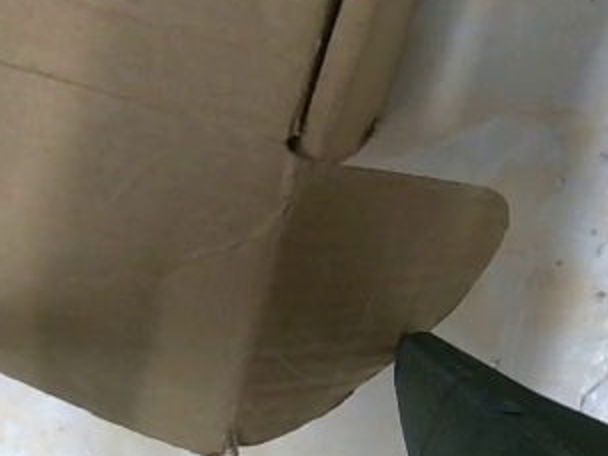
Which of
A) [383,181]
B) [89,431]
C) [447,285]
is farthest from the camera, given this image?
[89,431]

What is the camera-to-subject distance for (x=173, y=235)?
0.129 metres

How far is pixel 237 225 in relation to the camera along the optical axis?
0.126 meters

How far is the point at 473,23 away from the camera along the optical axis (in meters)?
0.173

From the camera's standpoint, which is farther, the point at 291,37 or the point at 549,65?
the point at 549,65

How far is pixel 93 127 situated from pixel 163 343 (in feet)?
0.128

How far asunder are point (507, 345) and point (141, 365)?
89mm

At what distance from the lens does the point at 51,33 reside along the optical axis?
0.409 feet

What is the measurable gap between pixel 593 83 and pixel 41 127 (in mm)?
112

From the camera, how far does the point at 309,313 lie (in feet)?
0.457

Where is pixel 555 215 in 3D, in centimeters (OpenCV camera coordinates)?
(5.3, -0.3, 17.8)

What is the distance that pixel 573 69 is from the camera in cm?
17.1

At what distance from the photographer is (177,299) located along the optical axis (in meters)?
0.131

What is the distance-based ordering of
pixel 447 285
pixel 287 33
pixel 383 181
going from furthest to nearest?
pixel 447 285 > pixel 383 181 > pixel 287 33

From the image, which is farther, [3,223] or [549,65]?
[549,65]

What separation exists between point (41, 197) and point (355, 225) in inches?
2.15

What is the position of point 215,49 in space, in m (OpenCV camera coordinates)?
(-0.014, -0.027, 0.120)

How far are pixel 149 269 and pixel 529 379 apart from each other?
0.323 feet

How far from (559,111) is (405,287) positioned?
0.051 m

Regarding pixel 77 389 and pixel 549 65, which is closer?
pixel 77 389

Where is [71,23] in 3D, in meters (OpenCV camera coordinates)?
(-0.038, -0.033, 0.124)

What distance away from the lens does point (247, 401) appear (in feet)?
0.451

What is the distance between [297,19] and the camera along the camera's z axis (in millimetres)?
117
